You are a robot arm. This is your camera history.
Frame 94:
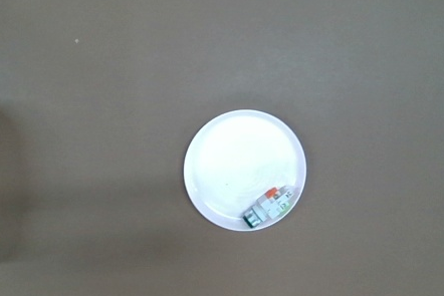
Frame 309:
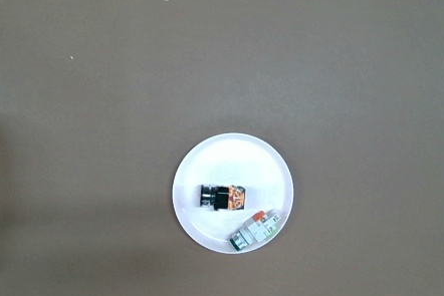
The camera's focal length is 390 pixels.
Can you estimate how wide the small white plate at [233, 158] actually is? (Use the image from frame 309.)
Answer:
Approximately 186 mm.
